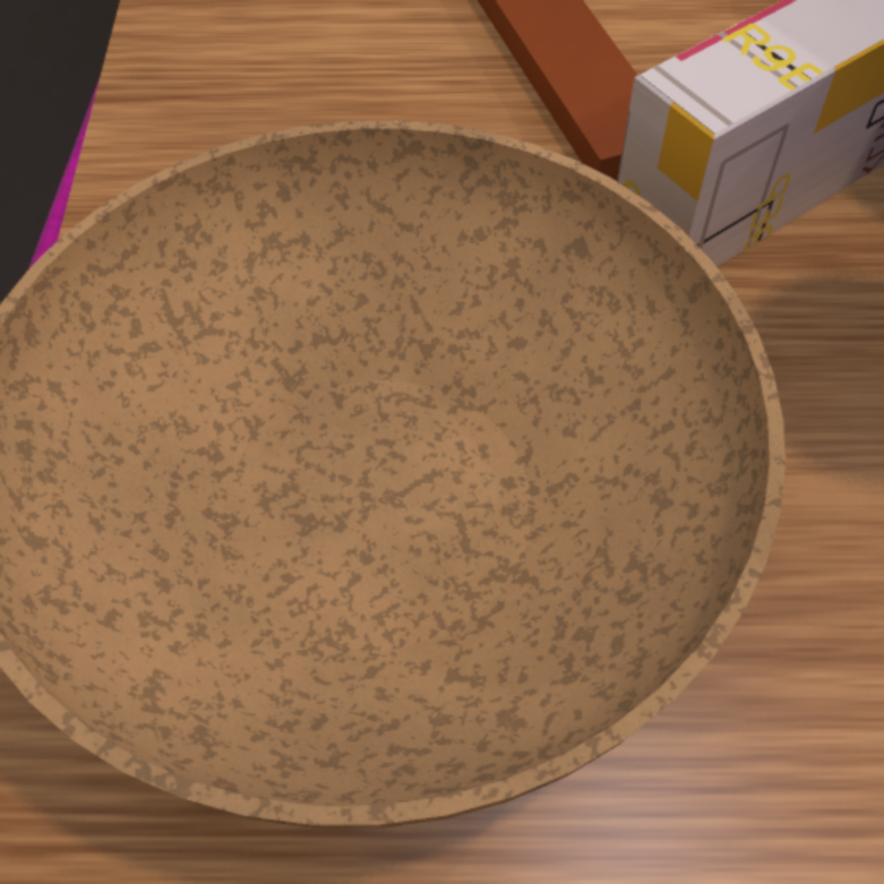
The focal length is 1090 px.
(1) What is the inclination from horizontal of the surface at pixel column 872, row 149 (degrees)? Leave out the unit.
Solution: 90
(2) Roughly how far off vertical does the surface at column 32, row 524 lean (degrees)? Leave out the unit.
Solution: 42
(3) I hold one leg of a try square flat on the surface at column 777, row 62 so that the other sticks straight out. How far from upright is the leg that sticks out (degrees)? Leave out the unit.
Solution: 0
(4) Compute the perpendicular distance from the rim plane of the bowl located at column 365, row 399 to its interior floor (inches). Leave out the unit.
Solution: 2
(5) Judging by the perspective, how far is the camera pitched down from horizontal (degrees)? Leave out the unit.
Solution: 57
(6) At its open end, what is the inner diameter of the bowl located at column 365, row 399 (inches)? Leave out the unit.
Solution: 7
